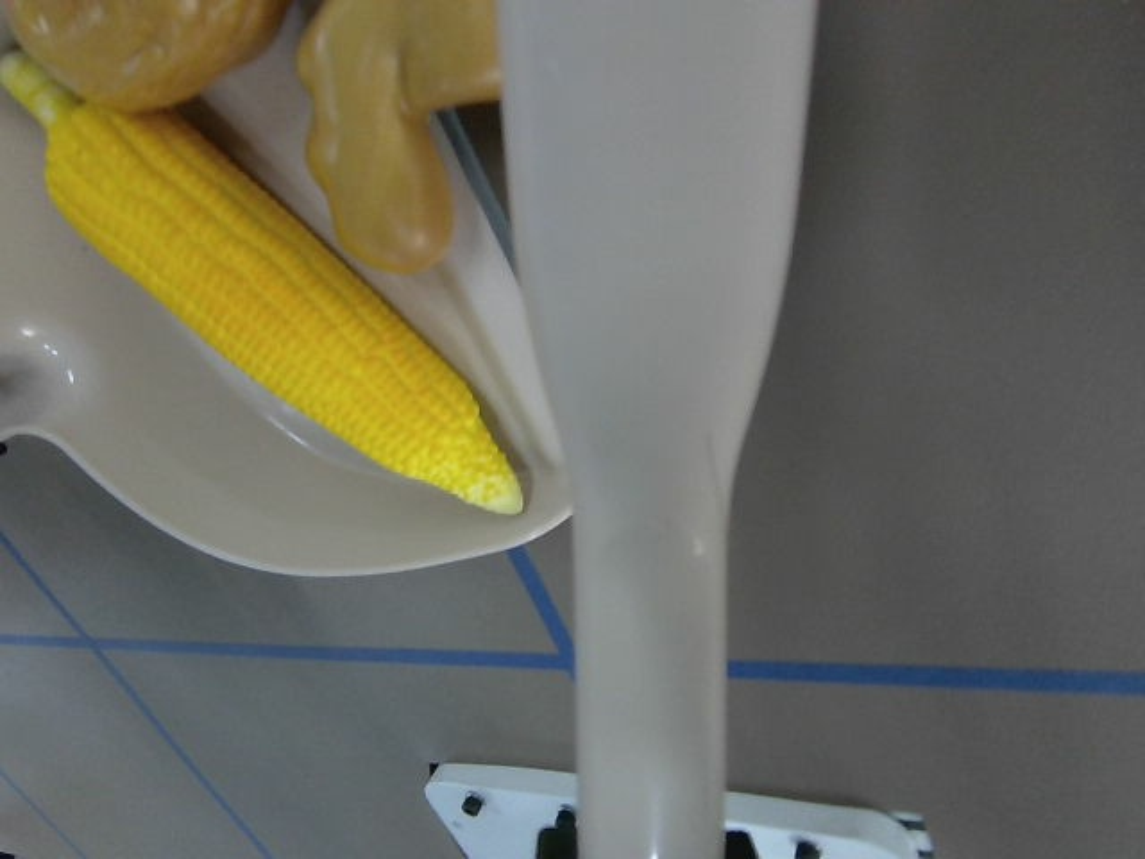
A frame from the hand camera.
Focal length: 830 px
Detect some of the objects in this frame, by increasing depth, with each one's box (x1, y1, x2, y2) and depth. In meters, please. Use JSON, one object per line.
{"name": "brown toy ginger", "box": [299, 0, 501, 274], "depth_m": 0.197}
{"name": "brown toy potato", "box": [4, 0, 290, 111], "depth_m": 0.222}
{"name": "yellow corn cob", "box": [0, 52, 522, 514], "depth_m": 0.249}
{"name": "white bowl", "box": [0, 9, 569, 574], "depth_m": 0.310}

